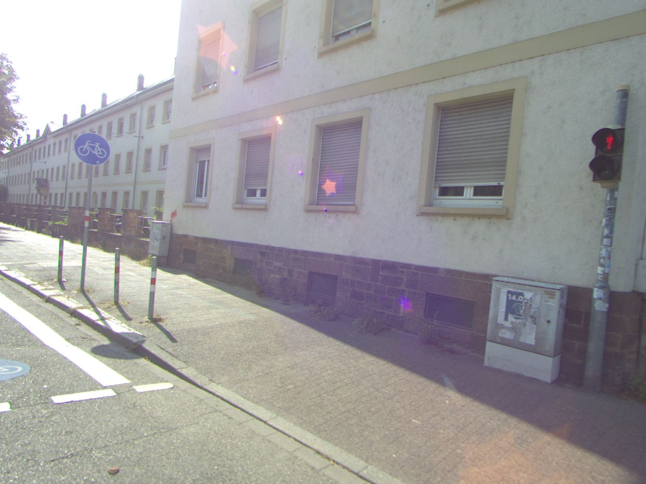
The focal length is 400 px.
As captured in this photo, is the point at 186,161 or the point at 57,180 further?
the point at 57,180

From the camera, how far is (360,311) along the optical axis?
686 centimetres

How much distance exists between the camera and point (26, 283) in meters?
8.41

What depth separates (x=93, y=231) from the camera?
1762cm

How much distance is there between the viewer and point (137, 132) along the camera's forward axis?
104 ft

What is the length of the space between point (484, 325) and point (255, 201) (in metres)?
6.17

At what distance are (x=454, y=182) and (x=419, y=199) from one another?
0.59 m

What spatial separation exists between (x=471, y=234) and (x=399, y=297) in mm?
1477

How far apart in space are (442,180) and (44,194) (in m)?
58.0

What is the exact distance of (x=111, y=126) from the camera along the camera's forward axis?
37.1 m

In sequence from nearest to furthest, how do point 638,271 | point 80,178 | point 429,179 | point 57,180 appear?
1. point 638,271
2. point 429,179
3. point 80,178
4. point 57,180

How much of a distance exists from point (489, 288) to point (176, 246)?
31.2 feet

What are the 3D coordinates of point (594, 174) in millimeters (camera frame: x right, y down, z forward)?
(3185, -759, 4489)

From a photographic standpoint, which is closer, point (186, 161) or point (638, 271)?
point (638, 271)

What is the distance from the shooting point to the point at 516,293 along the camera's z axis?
4653 millimetres

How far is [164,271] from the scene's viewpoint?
11.3 m

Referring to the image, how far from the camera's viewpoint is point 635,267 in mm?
4277

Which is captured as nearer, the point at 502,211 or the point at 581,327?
the point at 581,327

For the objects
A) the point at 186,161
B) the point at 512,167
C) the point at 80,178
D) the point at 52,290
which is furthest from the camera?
the point at 80,178

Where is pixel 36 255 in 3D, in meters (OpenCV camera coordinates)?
(-8.90, 0.41, 13.10)

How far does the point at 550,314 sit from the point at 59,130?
55.2 metres

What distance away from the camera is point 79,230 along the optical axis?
19.4 meters

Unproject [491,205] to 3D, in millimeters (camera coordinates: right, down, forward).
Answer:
(2414, -498, 5546)
